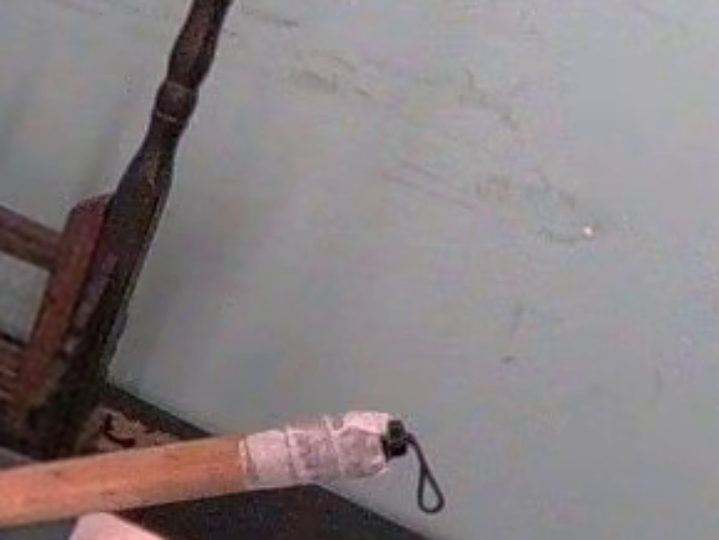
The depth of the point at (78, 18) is 0.41m.
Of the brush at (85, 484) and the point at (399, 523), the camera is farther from the point at (399, 523).
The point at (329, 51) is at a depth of 0.39m.
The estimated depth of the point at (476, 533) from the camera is 0.45m.
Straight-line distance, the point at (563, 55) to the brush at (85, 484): 0.25m.
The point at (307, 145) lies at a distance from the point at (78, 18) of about 0.11m.
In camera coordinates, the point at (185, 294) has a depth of 0.44m.
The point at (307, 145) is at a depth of 0.41m.
